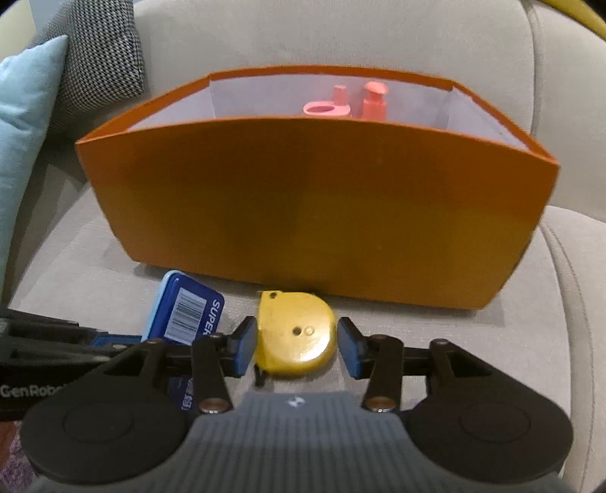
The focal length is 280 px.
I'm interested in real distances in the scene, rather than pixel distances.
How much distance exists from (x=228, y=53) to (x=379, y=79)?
0.581ft

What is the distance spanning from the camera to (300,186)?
129mm

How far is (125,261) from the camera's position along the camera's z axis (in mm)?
227

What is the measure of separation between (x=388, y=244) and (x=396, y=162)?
46mm

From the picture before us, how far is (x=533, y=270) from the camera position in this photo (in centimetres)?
19.1

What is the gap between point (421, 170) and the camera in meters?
0.11

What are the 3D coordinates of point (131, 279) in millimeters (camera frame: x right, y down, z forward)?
(-147, 21, 213)

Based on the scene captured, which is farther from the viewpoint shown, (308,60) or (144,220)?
(308,60)

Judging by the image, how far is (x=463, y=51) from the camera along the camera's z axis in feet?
0.69

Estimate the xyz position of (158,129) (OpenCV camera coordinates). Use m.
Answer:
(-0.072, -0.062, 0.119)

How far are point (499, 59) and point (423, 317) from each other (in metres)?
0.29

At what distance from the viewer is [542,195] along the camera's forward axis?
0.10m

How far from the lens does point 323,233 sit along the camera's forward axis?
14.6cm

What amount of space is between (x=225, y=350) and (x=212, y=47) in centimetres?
33.9

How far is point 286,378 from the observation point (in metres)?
0.16

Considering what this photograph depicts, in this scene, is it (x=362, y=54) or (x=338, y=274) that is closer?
(x=338, y=274)

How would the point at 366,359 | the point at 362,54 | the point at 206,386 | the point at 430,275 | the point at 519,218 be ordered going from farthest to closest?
the point at 362,54, the point at 430,275, the point at 519,218, the point at 366,359, the point at 206,386

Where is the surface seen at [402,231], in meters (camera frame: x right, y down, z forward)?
(0.048, -0.011, 0.135)

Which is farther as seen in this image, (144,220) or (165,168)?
(144,220)

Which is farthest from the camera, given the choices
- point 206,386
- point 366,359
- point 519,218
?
point 519,218

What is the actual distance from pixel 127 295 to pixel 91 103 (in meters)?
0.33

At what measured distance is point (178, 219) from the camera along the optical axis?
162 millimetres

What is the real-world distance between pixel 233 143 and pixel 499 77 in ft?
0.98
